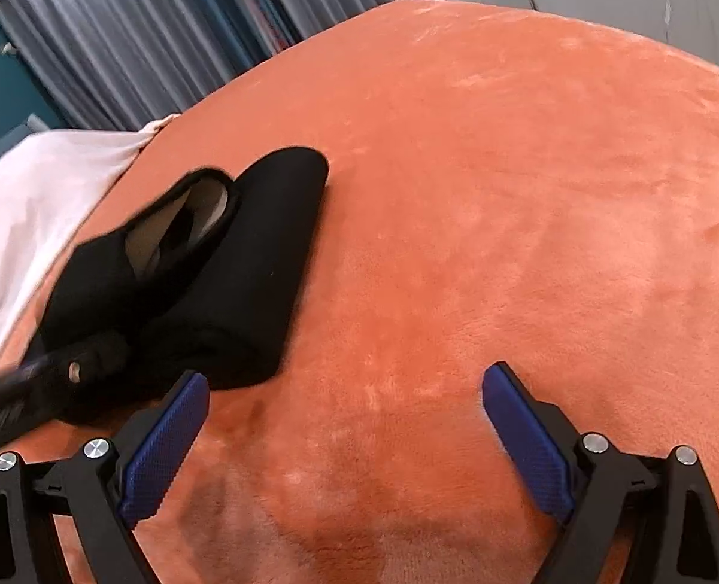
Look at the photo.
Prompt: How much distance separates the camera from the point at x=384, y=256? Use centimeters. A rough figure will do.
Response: 20

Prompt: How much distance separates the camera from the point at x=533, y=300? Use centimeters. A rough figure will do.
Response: 14

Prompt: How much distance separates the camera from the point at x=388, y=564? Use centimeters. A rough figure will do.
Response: 10

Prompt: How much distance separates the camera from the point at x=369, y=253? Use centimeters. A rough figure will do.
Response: 21

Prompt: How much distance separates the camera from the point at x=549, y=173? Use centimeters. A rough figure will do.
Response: 18

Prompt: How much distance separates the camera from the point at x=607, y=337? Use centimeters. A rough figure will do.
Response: 12

